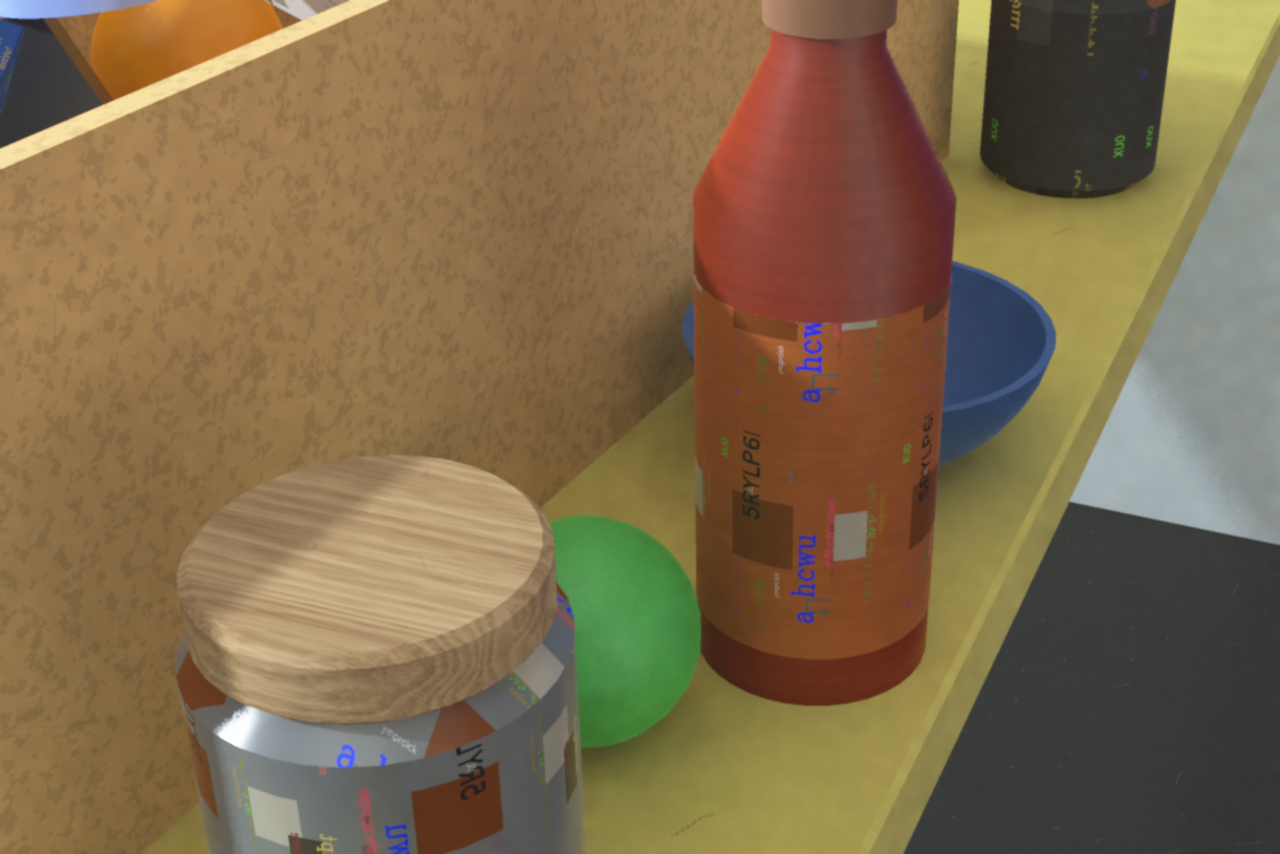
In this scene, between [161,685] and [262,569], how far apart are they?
115 millimetres

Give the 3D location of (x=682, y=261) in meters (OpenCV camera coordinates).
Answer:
(0.014, -0.054, 0.594)

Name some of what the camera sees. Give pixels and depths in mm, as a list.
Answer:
- jar [381, 666]: 294 mm

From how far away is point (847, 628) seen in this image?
453 millimetres

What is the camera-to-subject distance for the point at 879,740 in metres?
0.453

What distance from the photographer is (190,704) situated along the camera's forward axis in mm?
315

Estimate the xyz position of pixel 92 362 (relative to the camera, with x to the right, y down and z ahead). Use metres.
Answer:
(-0.112, -0.013, 0.372)

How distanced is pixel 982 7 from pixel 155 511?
691mm

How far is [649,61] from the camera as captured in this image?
1.783ft

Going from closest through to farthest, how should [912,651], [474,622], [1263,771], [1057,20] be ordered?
1. [474,622]
2. [912,651]
3. [1057,20]
4. [1263,771]

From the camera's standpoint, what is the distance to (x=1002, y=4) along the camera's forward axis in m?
0.726

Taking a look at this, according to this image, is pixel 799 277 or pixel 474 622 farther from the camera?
pixel 799 277

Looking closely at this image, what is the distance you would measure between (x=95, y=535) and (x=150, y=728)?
55mm

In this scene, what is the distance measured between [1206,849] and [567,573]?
138.0cm

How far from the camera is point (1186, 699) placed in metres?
1.836

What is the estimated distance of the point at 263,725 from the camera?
304mm

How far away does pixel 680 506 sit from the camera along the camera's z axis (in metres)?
0.549
